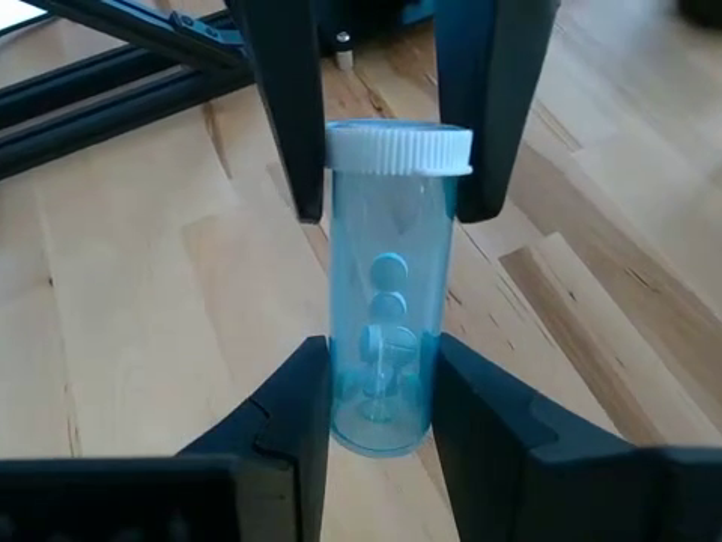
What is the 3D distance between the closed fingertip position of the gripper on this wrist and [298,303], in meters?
0.192

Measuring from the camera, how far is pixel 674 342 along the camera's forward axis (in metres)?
0.278

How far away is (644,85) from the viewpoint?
37.1 cm

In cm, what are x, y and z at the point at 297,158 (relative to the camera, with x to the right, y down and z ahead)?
(-1.2, -2.1, 8.9)

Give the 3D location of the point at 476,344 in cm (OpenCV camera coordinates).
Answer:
(6.5, 4.2, 28.2)

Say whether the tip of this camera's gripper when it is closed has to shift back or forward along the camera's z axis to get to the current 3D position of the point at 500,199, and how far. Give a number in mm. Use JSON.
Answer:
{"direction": "back", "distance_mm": 23}

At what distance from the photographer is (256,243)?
12.54 inches

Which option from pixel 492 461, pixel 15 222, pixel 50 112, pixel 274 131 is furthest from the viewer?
pixel 50 112

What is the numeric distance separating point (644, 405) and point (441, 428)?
0.728 ft

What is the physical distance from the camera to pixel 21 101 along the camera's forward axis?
36.2 cm

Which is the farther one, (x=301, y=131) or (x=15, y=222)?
(x=15, y=222)

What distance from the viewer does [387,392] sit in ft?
0.306

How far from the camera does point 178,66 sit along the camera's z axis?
1.280 ft

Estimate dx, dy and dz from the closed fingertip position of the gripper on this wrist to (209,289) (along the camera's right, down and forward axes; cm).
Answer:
(-10.0, -0.7, 19.4)

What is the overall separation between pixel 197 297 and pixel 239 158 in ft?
0.366

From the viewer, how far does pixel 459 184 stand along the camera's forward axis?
8.9 centimetres

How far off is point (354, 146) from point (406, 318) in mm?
32

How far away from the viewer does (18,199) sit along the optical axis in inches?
13.46

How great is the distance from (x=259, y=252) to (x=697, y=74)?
0.349 meters

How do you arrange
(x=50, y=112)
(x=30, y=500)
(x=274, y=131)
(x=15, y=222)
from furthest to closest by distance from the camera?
(x=50, y=112)
(x=15, y=222)
(x=274, y=131)
(x=30, y=500)

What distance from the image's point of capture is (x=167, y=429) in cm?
26.3

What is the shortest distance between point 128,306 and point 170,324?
0.032m

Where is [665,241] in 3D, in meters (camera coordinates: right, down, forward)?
(0.187, -0.018, 0.309)

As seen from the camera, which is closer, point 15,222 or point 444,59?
point 444,59

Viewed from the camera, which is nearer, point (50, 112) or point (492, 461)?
point (492, 461)

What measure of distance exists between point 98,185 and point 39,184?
0.047 meters

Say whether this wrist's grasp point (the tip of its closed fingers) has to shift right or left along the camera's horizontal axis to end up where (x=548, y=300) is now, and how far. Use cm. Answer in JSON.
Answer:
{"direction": "right", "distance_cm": 10.5}
